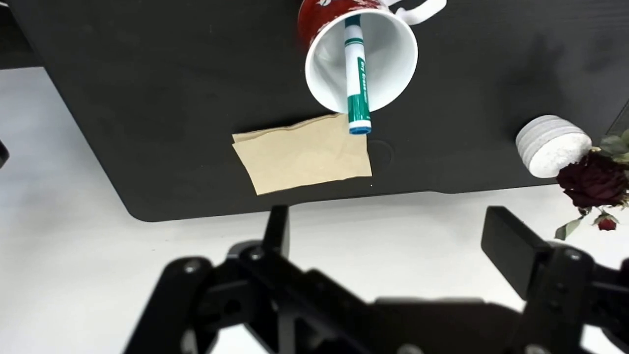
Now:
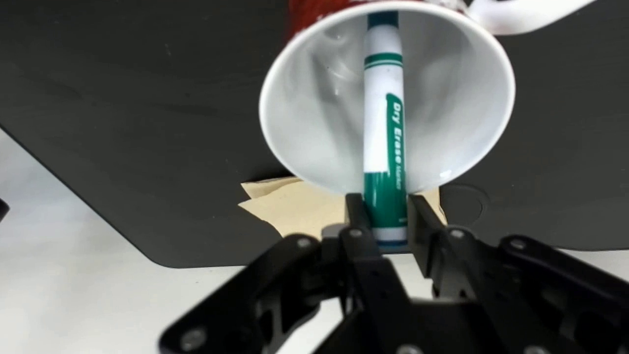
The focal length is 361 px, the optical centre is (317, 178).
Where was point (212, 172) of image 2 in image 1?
[213, 123]
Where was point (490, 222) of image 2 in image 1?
[394, 169]
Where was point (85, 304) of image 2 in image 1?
[31, 277]
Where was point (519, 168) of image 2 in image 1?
[410, 127]
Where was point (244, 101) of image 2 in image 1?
[252, 68]
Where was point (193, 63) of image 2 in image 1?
[225, 39]
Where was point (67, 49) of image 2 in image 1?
[140, 20]
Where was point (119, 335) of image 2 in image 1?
[74, 299]
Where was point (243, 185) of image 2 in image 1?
[233, 135]
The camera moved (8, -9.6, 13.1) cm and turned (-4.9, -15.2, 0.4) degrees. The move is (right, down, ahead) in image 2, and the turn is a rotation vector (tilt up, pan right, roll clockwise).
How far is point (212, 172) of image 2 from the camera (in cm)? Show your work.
In image 1: (213, 123)
Lens distortion: small
With the camera's turn undone = (213, 123) rotated by (4.9, 15.2, -0.4) degrees = (310, 94)
Shift in x = 310 - 212 = 98 px
Pixels from centre = 310 - 317 = -7 px
Depth = (focal length · move right - pixels from centre · move ahead) / shift = (361 · 8 - (-7) · 13.1) / 98 = (2888 - (-91.7)) / 98 = 2979.7 / 98 = 30.4 cm
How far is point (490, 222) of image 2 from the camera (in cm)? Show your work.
In image 1: (394, 169)
Lens distortion: small
With the camera's turn undone = (394, 169) rotated by (4.9, 15.2, -0.4) degrees = (504, 134)
Shift in y = 134 - 222 = -88 px
Pixels from centre = 134 - 178 = -44 px
Depth = (focal length · move down - pixels from centre · move ahead) / shift = (361 · (-9.6) - (-44) · 13.1) / (-88) = (-3465.6 - (-576.4)) / (-88) = -2889.2 / (-88) = 32.8 cm
